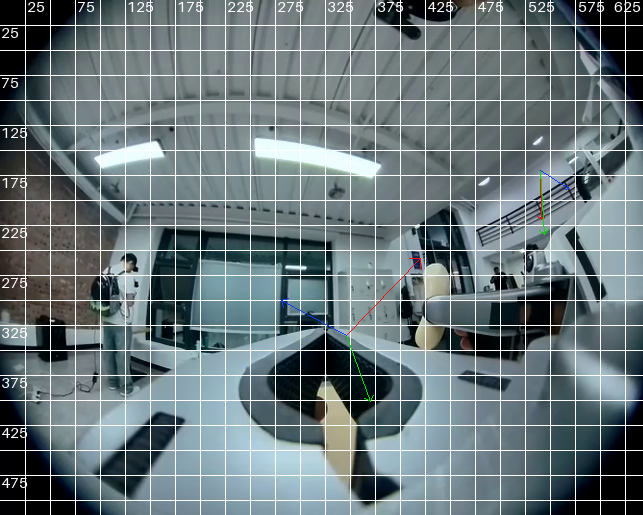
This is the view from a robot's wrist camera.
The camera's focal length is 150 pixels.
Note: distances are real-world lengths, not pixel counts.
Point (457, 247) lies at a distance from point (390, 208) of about 4.46 m.
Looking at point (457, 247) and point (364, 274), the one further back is point (457, 247).
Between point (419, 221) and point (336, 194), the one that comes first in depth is point (336, 194).
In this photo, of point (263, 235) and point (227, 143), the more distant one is point (263, 235).
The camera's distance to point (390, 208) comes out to 2.54 m.
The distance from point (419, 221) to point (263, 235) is 3.01 m.
